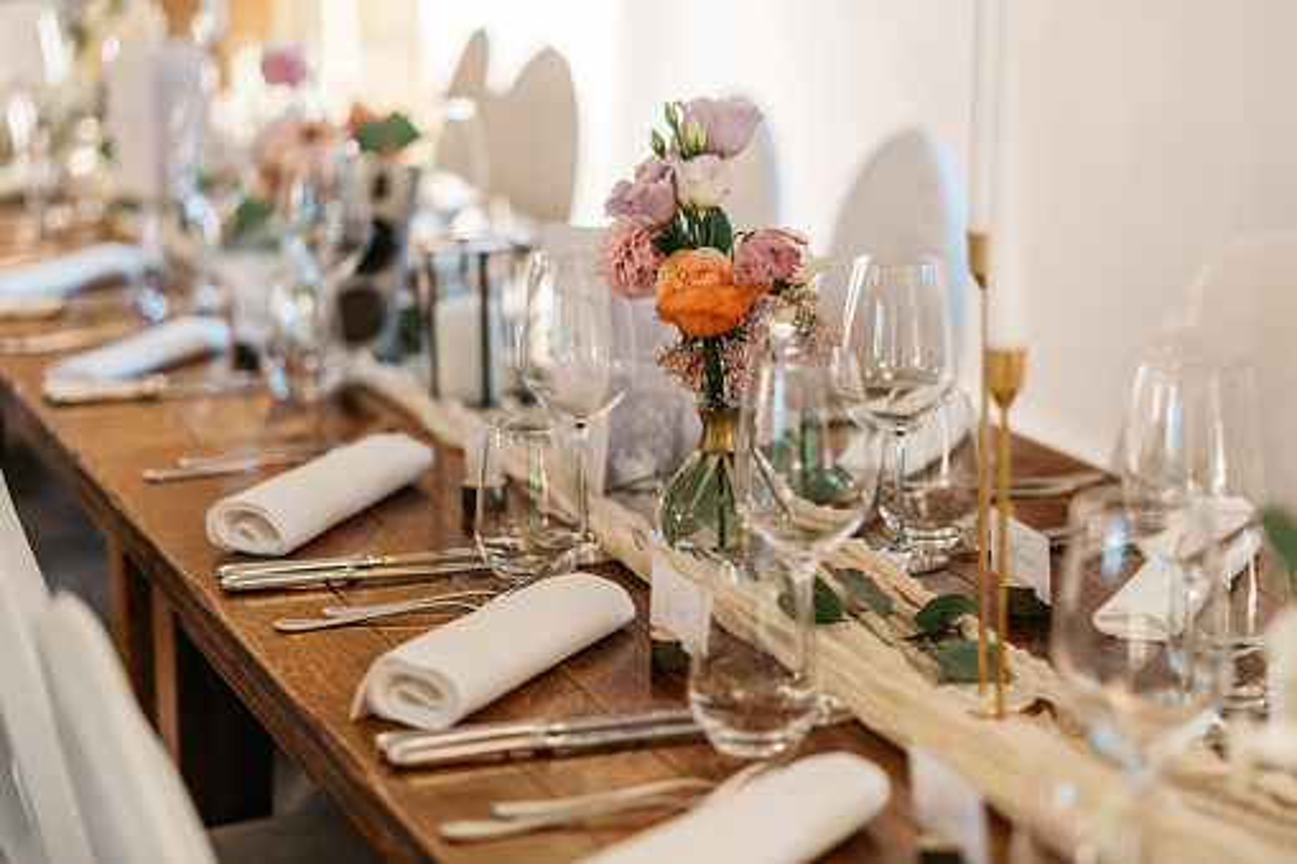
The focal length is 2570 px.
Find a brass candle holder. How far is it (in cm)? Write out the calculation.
Position in the image: (1005, 396)
Edge pixels: (979, 233), (995, 717)
Size in pixels = √((995 - 979)² + (717 - 233)²) = 484 px
Physical size ≈ 24.7 cm
Depth = focal length · physical size / size in pixels = 2570 · 24.7 / 484 = 131.2 cm
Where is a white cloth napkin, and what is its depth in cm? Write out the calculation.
Position in the image: (490, 651)
Edge pixels: (352, 714), (625, 592)
Size in pixels = √((625 - 352)² + (714 - 592)²) = 299 px
Physical size ≈ 16.5 cm
Depth = focal length · physical size / size in pixels = 2570 · 16.5 / 299 = 141.8 cm
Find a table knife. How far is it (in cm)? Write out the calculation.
Position in the image: (536, 737)
Edge pixels: (380, 750), (696, 725)
Size in pixels = √((696 - 380)² + (750 - 725)²) = 317 px
Physical size ≈ 16.7 cm
Depth = focal length · physical size / size in pixels = 2570 · 16.7 / 317 = 135.4 cm
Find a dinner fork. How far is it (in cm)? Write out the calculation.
Position in the image: (424, 602)
Edge pixels: (279, 630), (569, 569)
Size in pixels = √((569 - 279)² + (630 - 569)²) = 296 px
Physical size ≈ 17.9 cm
Depth = focal length · physical size / size in pixels = 2570 · 17.9 / 296 = 155.4 cm
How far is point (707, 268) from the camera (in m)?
1.50
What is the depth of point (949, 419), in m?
1.63
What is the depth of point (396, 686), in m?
1.40
